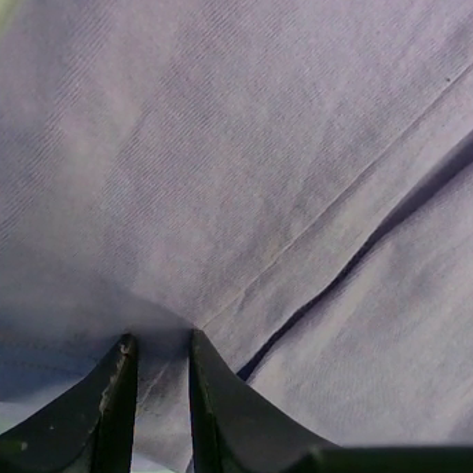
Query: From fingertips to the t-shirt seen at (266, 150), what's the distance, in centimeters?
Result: approx. 6.0 centimetres
